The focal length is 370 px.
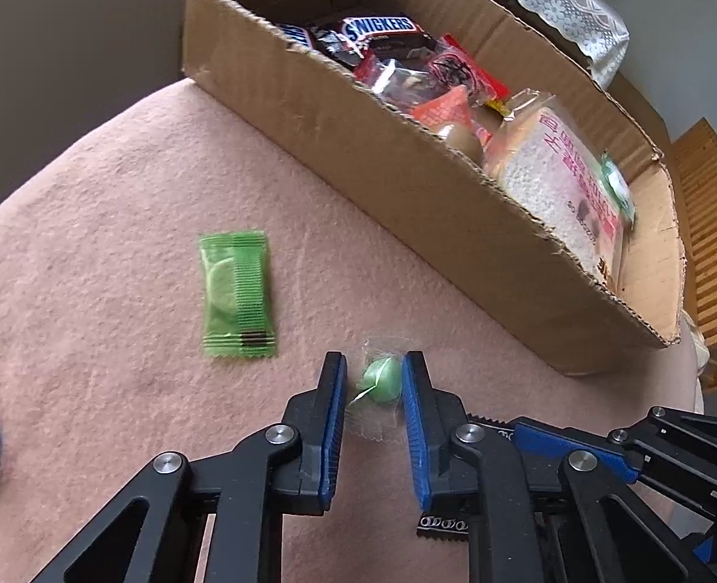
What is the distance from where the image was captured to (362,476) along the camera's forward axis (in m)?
0.120

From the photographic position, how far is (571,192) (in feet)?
0.443

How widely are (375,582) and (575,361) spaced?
12.6 centimetres

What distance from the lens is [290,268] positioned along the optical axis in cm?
14.0

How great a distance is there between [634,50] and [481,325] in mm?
2403

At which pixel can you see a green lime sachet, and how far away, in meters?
[237,292], 0.125 meters

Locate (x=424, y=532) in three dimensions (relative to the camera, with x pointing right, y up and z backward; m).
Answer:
(0.024, -0.091, -0.117)

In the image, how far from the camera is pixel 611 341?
0.120 meters

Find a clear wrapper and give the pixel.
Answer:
[381,380]

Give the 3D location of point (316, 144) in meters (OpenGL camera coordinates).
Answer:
(-0.017, 0.058, -0.138)

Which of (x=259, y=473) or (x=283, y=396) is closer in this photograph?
(x=259, y=473)

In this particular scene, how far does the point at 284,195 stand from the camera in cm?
15.0

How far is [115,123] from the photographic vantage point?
0.135 meters

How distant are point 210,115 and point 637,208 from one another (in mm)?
260

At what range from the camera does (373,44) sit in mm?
172

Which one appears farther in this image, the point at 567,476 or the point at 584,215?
the point at 584,215

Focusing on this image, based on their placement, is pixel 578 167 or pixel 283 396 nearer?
pixel 283 396

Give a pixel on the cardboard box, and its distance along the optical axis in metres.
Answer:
[381, 157], 0.119 metres

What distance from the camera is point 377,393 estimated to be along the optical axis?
0.126m

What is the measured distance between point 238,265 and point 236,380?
0.041 meters
